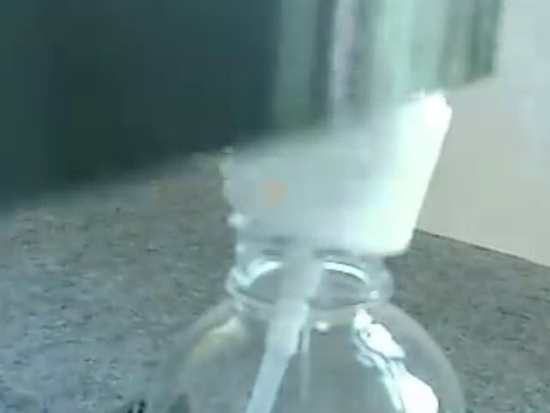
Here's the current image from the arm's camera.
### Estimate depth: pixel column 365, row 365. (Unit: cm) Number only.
9.2

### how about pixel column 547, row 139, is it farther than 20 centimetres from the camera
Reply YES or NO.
YES

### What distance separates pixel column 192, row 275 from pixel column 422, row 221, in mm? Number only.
151

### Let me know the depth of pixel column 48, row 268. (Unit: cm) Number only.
40.8

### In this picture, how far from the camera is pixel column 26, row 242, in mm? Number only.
433

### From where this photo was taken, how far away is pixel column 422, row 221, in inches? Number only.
18.6

